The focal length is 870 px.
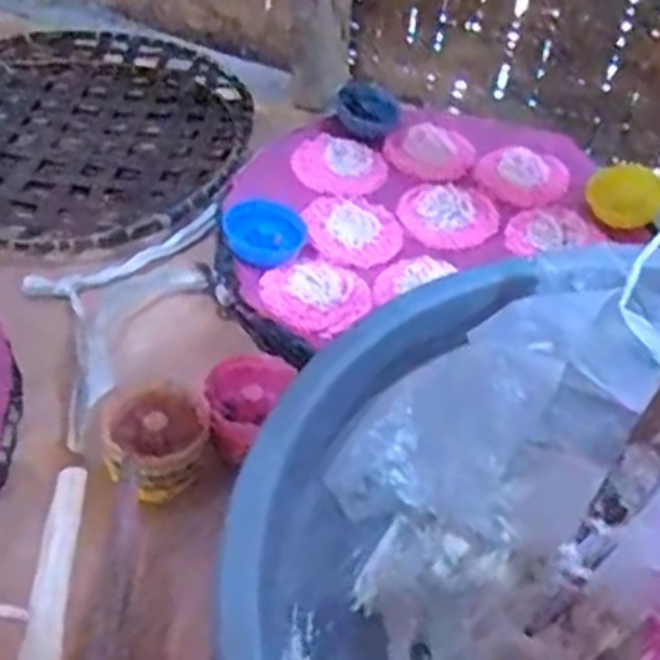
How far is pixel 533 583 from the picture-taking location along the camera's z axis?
1.459 feet

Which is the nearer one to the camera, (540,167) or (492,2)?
(540,167)

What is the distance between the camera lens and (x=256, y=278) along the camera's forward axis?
0.624m

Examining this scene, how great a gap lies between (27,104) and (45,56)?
0.340ft

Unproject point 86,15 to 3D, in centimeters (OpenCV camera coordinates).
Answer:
(-33.1, -42.8, 116.2)

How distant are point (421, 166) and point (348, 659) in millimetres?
434

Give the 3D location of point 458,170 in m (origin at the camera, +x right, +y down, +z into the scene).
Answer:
(0.110, -0.137, 0.756)

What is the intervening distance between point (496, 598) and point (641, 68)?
2.119 ft

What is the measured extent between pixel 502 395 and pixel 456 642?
147mm

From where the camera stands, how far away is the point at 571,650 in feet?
1.451

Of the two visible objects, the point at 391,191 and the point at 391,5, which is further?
the point at 391,5

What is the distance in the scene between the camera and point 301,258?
648mm

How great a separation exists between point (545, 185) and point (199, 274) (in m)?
0.301

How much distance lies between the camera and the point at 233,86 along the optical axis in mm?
903

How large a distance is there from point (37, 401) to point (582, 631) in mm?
353

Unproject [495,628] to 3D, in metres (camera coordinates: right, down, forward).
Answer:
(0.083, 0.150, 0.448)

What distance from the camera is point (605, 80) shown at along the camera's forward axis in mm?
925

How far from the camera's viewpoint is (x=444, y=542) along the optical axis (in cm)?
47.0

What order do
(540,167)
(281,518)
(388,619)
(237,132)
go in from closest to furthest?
(281,518), (388,619), (540,167), (237,132)

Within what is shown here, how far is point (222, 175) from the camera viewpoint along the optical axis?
2.501 ft

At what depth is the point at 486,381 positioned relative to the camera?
1.327 feet

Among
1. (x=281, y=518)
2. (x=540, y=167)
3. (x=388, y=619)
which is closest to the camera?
(x=281, y=518)

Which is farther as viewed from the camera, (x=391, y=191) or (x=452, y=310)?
(x=391, y=191)
